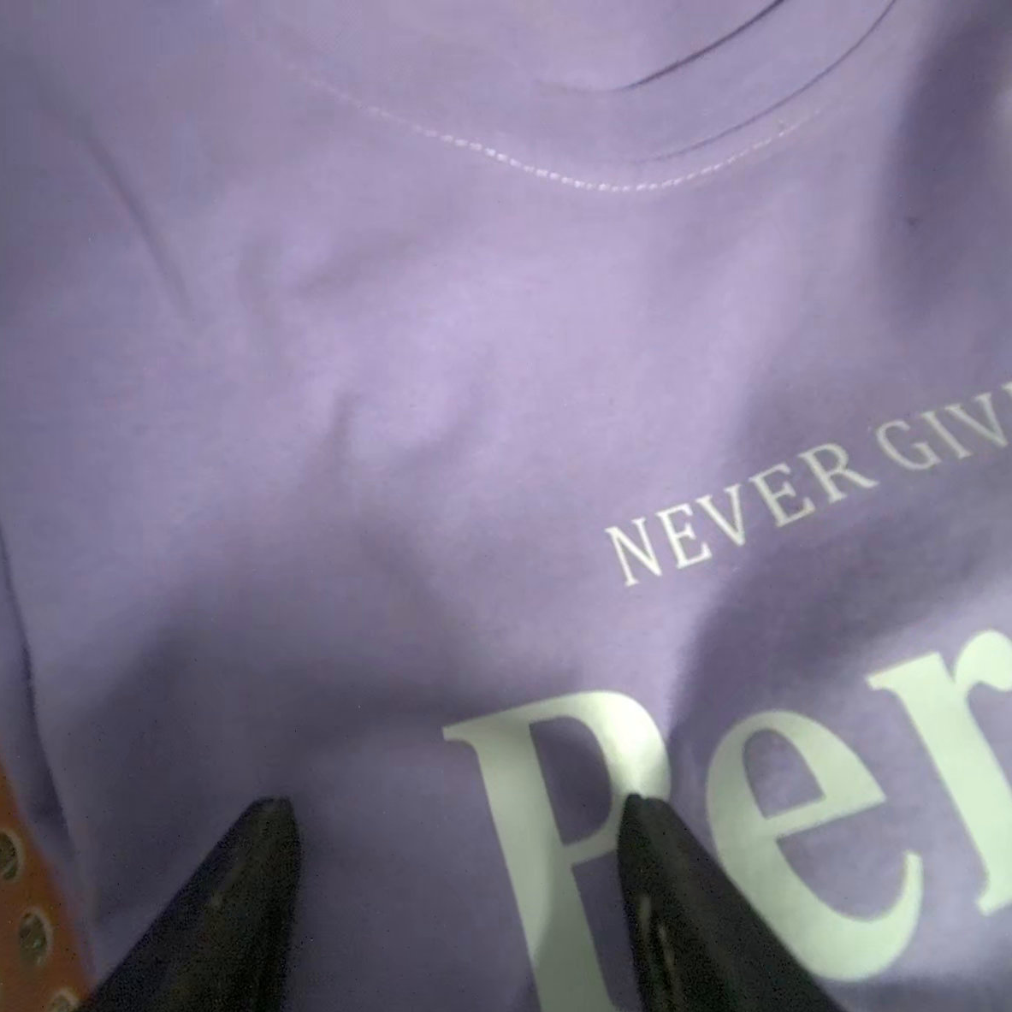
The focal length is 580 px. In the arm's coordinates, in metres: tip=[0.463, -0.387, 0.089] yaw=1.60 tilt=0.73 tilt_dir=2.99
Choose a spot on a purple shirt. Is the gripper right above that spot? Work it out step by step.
Purple shirt: pixel (361, 401)
Spot straight below the gripper: (458, 825)
Offset right in the picture ≈ -0.018 m
Offset up in the picture ≈ 0.067 m
Picture right, in the arm's axes = (cos(yaw), sin(yaw)) = (cos(1.60), sin(1.60)) = (-0.029, 1.000)
Picture up, in the arm's axes = (-sin(yaw), cos(yaw)) = (-1.000, -0.029)
Move = offset right × picture right + offset up × picture up = -0.018 × (-0.029, 1.000) + 0.067 × (-1.000, -0.029) = (-0.066, -0.020) m
New position = tip + move = (0.463, -0.387) + (-0.066, -0.020) = (0.397, -0.407) m
Distance to move = √((-0.066)² + (-0.020)²) = 0.069 m
Lined up (within 0.02 m)? 0.069 ≥ 0.02, so no
